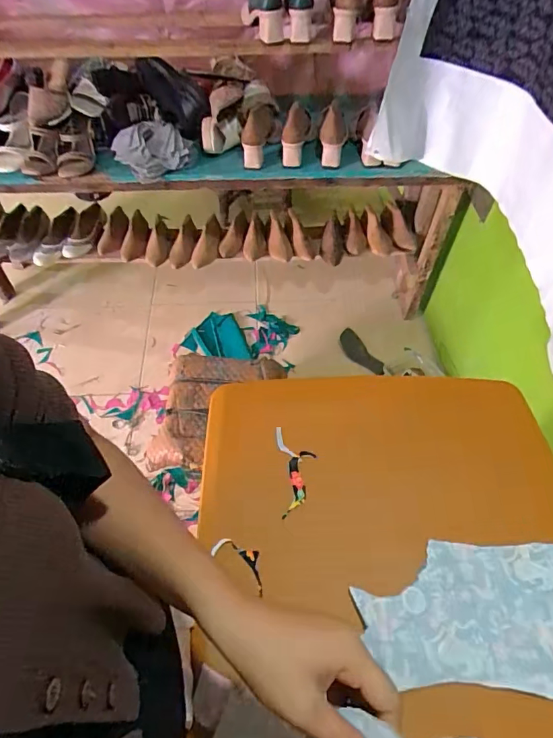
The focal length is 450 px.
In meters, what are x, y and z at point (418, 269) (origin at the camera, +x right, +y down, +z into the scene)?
(0.463, -0.325, 1.488)

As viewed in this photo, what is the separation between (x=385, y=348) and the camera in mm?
1561

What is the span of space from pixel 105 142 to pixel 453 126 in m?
0.873

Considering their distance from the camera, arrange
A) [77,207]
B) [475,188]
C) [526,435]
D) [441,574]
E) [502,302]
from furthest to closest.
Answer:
[77,207], [502,302], [475,188], [526,435], [441,574]

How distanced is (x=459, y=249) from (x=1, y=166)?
1.260m

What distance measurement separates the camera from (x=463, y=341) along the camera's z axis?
1.478 metres

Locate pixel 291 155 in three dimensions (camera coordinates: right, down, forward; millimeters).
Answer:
(39, -550, 1175)

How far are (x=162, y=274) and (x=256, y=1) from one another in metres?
0.945

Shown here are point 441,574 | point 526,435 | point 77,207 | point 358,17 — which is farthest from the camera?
point 77,207

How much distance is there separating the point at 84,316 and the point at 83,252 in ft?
0.982

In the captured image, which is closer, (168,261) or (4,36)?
(4,36)

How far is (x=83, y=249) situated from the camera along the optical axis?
1473mm

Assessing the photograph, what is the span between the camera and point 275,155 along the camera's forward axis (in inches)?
47.56

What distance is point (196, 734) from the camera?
43.1 cm

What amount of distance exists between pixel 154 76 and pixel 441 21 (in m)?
0.695

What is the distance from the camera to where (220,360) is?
4.003 ft

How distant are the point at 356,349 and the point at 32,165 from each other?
3.396ft

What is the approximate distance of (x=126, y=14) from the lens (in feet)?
3.943

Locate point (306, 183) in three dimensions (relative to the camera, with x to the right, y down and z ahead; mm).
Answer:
(78, -485, 1190)

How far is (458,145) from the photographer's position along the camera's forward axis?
113.4 cm

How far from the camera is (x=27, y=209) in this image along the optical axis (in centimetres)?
153.4

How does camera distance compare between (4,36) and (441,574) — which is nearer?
(441,574)

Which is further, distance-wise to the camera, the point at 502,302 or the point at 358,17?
the point at 502,302
